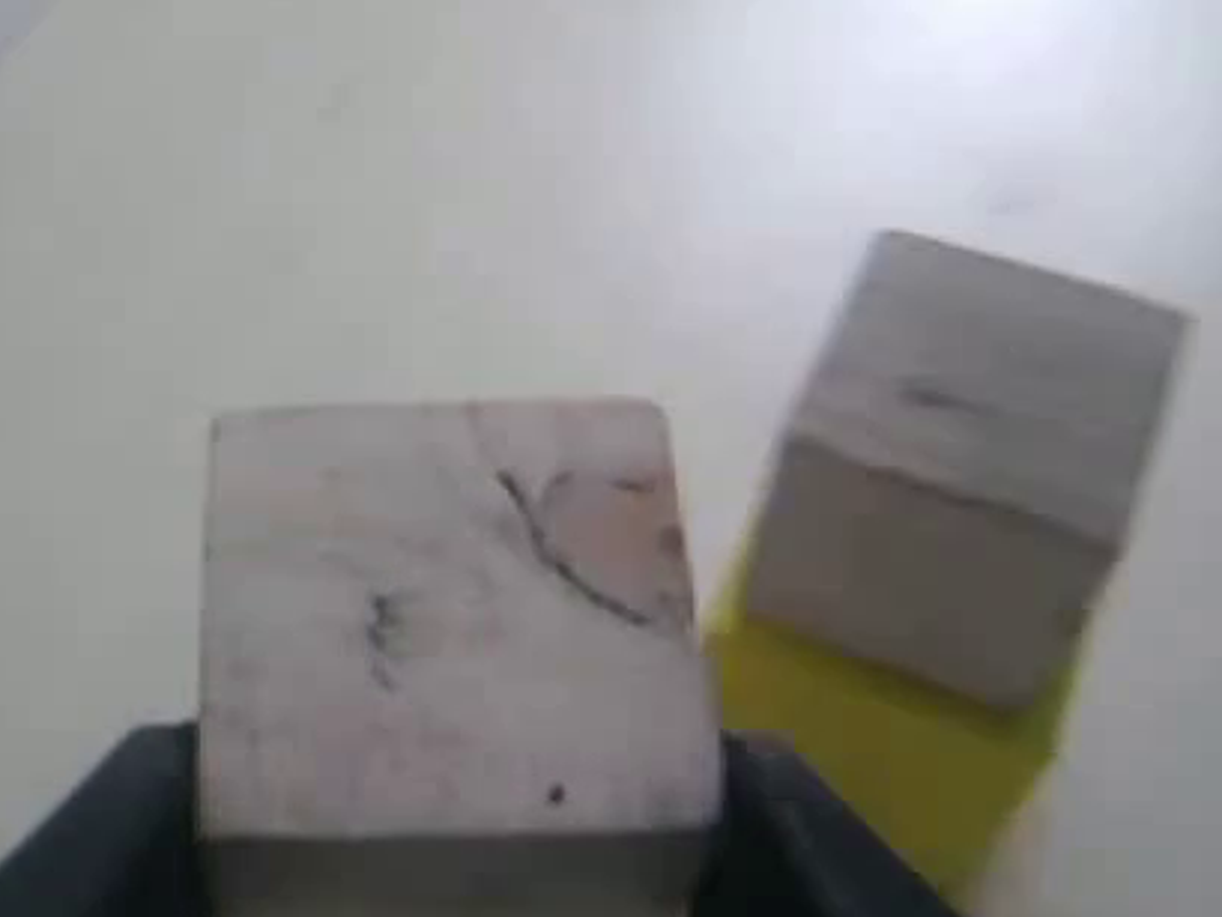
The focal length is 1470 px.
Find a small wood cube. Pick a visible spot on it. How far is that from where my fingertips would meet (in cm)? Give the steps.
Where the fingertips would meet: at (475, 840), depth ≈ 12.0 cm
Small wood cube: at (464, 724), depth ≈ 10.8 cm
Forward = object depth - fingertip depth = 10.8 - 12.0 = -1.2 cm
Right of the fingertips ≈ -0.1 cm
Down from the fingertips ≈ -1.2 cm
Total distance = sqrt(forward^2 + right^2 + down^2) = sqrt((-1.2)^2 + (-0.1)^2 + (-1.2)^2) = 1.7 cm
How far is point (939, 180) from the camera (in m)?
0.523
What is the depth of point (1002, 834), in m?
0.281
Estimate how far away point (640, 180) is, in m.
0.530
